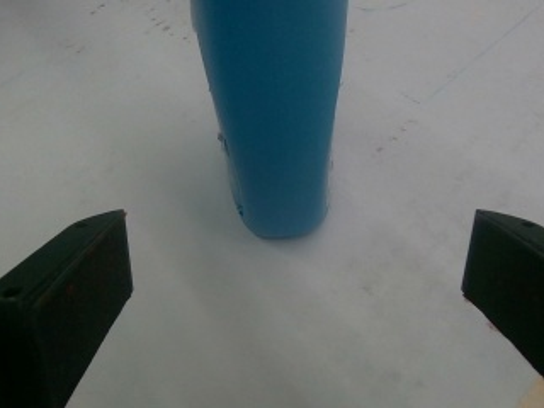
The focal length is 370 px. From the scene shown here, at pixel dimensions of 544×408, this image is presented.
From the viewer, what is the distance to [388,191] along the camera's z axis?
0.862 feet

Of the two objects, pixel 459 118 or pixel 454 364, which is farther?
pixel 459 118

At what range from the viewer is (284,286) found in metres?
0.242

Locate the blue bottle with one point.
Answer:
(272, 111)

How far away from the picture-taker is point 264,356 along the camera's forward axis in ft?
0.720

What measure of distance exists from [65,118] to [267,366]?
28.5 centimetres

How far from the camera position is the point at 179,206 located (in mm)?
279

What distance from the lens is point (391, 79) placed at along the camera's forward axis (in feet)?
1.013

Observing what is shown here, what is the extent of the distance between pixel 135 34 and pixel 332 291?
0.328 m

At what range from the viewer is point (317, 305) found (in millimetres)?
233

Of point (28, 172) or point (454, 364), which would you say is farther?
point (28, 172)

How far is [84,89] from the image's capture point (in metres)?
0.354

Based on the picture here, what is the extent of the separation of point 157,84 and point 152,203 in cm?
12.7

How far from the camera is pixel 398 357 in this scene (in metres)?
0.210

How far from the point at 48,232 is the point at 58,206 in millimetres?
23

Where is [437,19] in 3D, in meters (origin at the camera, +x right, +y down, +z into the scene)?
(0.149, -0.166, 0.335)

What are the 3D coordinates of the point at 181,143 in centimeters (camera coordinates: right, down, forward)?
(-7.6, -5.0, 30.6)
